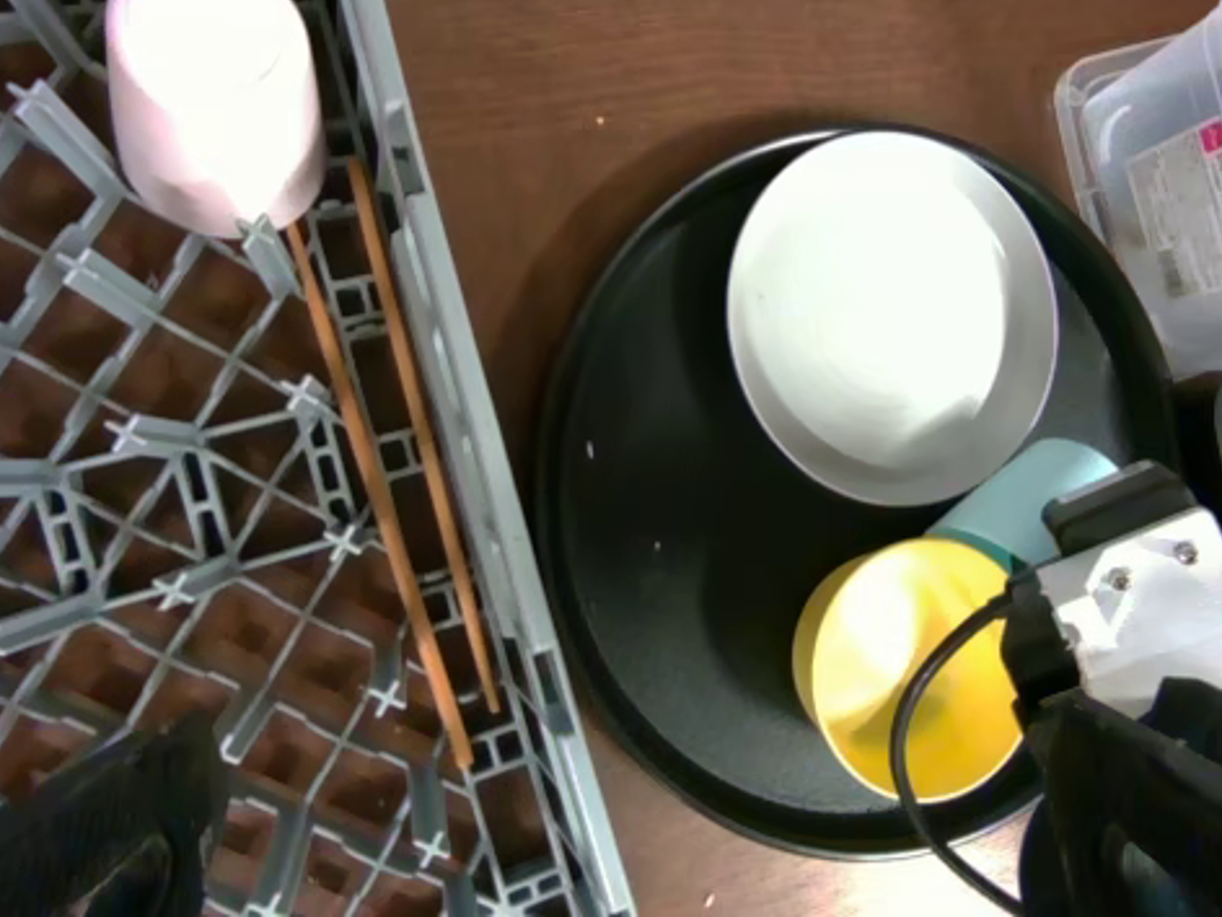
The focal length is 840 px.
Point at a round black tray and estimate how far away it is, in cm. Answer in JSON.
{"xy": [695, 537], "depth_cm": 40.4}
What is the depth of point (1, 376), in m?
0.33
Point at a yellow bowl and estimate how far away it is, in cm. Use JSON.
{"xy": [889, 604], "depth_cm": 39.4}
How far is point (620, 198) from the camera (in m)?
0.40
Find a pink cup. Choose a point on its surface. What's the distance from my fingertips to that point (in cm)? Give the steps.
Where the fingertips would meet: at (632, 749), depth ≈ 9.5 cm
Pink cup: at (216, 112), depth ≈ 26.1 cm
Ahead = object depth − fingertip depth = 26.1 − 9.5 = 16.6 cm
Right of the fingertips ≈ -13.2 cm
Down from the fingertips ≈ -14.0 cm
Total distance = √(ahead² + right² + down²) = √(16.6² + (-13.2)² + (-14.0)²) = 25.4 cm
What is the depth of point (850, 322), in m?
0.43
